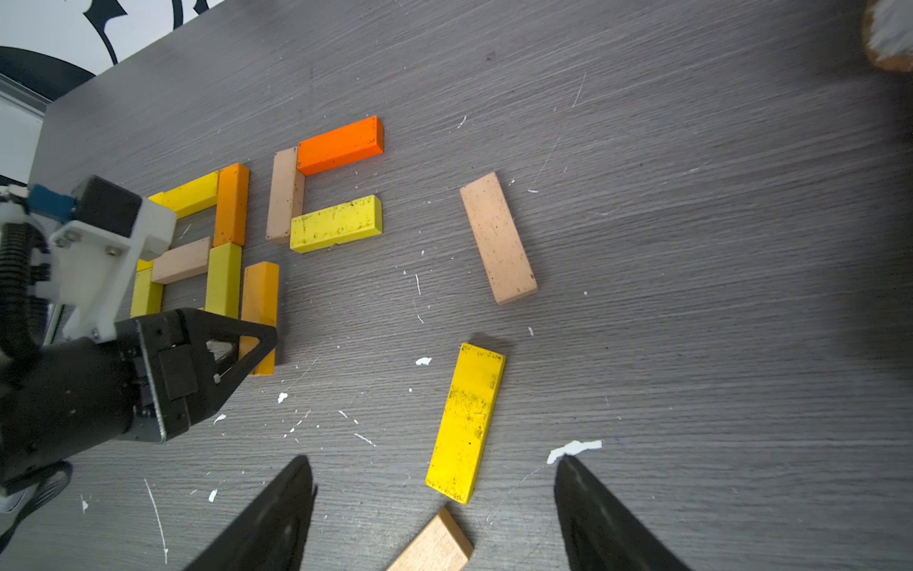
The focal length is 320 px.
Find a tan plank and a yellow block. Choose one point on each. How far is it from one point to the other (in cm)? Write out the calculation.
Tan plank: pixel (509, 270), depth ≈ 22.0 cm
Yellow block: pixel (461, 435), depth ≈ 21.0 cm
Gap across the image ≈ 10.7 cm
Depth gap = 22.0 − 21.0 = 1.0 cm
Total distance = √(gap across the image² + depth gap²) = √(10.7² + 1.0²) = 10.7 cm
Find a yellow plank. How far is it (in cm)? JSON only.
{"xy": [223, 278], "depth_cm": 32.2}
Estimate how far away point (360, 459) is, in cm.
24.8
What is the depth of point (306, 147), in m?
0.32
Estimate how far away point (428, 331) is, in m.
0.25
